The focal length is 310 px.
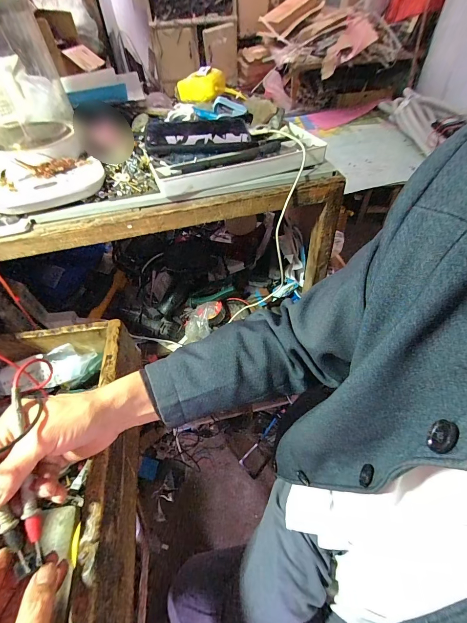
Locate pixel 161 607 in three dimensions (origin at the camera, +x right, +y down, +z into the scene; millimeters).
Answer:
(-180, 736, 767)

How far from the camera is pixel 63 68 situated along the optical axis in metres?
1.296

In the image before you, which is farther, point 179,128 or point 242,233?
point 242,233

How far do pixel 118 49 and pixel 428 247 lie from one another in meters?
2.252

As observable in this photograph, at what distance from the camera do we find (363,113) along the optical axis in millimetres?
1877

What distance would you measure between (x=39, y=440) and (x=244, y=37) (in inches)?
108.48

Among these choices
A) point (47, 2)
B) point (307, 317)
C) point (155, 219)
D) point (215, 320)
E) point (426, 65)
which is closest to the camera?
point (307, 317)

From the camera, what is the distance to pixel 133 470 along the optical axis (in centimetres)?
40.5

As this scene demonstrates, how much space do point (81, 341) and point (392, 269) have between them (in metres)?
0.413

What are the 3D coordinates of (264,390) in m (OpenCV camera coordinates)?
(0.039, 0.098, 0.382)

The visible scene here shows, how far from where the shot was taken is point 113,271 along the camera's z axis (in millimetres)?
810

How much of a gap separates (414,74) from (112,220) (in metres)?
2.223

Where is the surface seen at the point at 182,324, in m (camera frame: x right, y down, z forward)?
(-0.129, 0.033, 0.785)

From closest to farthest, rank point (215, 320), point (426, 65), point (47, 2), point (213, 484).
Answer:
point (215, 320)
point (213, 484)
point (47, 2)
point (426, 65)

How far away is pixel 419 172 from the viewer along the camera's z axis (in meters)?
0.224

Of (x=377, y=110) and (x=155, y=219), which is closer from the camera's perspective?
(x=155, y=219)

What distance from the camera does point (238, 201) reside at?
1.518 feet

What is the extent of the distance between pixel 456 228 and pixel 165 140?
0.421 metres

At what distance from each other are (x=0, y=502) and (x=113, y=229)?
0.340 meters

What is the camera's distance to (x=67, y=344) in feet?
1.480

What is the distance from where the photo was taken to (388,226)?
24.4 cm

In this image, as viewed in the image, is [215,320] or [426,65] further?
[426,65]

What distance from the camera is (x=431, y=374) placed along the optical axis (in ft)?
0.748
